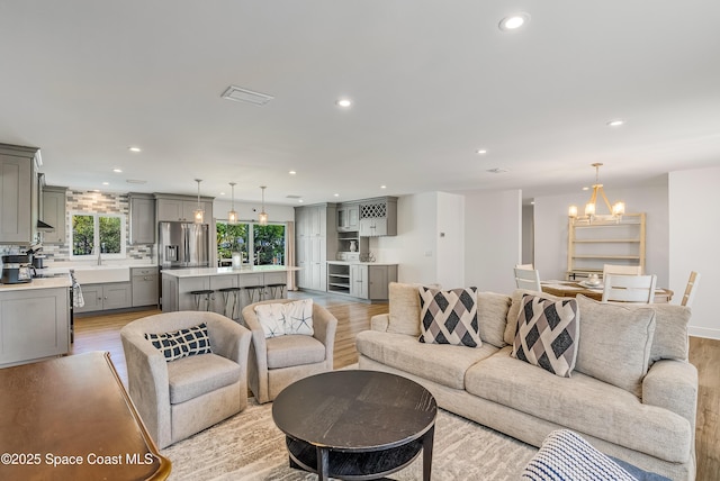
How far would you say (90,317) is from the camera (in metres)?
6.63

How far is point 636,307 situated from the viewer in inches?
96.5

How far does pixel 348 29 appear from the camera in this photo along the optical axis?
71.0 inches

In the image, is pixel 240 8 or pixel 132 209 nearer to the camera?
pixel 240 8

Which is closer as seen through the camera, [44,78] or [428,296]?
[44,78]

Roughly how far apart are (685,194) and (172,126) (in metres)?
6.73

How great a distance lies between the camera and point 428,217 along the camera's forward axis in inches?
309

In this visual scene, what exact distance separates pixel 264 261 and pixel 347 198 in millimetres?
3077

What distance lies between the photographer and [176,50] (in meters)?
1.98

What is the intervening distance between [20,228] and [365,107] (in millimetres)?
4147

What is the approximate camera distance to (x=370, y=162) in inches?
186

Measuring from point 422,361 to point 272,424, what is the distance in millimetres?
1246

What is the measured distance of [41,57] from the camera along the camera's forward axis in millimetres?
2076

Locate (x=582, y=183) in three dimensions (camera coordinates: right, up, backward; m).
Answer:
(3.92, 1.00, -6.37)

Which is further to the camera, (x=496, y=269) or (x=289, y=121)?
(x=496, y=269)

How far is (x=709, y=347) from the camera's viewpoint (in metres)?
4.64

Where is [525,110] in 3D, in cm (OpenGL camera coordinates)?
(133, 105, -290)

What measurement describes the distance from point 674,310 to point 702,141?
246 cm

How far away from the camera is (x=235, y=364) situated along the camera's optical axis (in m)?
2.77

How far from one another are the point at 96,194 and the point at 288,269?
445cm

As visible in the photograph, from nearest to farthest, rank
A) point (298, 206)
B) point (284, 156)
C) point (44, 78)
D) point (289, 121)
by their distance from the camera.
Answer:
point (44, 78) < point (289, 121) < point (284, 156) < point (298, 206)

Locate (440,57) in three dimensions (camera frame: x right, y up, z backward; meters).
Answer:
(0.47, 1.06, -2.09)

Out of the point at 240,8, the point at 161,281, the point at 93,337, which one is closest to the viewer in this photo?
the point at 240,8
